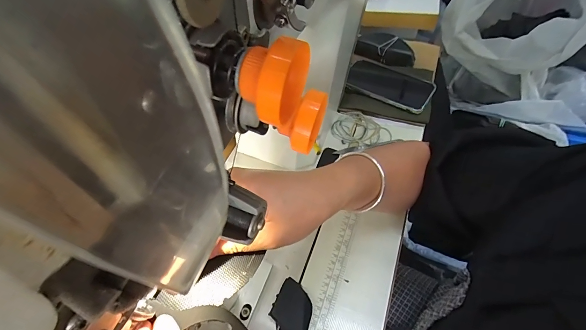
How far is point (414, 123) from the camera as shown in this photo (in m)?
0.533

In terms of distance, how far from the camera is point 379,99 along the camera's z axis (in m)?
0.553

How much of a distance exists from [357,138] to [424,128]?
120mm

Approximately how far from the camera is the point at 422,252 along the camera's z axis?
0.586 m

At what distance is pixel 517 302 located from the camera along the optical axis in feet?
0.713

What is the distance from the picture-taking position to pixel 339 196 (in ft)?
0.837

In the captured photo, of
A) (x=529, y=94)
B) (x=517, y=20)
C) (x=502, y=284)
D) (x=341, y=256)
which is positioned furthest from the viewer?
(x=517, y=20)

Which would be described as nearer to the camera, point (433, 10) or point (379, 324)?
point (379, 324)

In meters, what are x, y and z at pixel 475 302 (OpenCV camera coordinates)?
(0.149, 0.113, 0.248)

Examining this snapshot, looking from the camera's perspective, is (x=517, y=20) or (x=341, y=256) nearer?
(x=341, y=256)

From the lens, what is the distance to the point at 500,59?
65.1 cm

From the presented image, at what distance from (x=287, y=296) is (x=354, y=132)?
0.294 m

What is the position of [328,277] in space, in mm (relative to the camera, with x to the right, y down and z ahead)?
(46, 146, 397)

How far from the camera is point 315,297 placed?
38.2 centimetres

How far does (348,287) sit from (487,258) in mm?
180

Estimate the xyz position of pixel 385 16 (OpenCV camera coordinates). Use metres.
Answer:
(0.231, -0.372, 0.761)

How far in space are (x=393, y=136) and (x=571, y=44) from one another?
46.3 centimetres

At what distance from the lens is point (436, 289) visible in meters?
0.529

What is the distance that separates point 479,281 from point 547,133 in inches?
25.40

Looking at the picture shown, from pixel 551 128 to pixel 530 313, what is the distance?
2.238 feet

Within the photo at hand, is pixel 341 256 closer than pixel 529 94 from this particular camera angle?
Yes

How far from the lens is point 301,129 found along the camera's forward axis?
0.344 ft

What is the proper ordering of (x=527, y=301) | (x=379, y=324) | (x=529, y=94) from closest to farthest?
(x=527, y=301) < (x=379, y=324) < (x=529, y=94)
